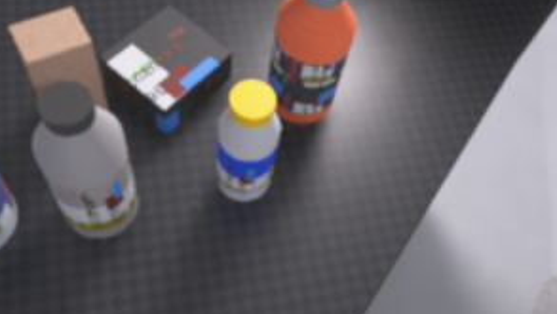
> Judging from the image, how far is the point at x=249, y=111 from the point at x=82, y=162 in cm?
10.7
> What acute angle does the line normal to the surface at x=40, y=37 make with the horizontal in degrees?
90
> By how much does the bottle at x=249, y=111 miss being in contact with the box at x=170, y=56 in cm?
5.0
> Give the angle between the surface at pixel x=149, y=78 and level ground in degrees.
1
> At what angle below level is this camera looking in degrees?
61
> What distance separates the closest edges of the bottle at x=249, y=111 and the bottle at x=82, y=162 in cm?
6.3
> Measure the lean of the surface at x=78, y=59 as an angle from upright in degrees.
0
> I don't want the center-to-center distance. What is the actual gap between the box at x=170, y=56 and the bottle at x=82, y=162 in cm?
5.2
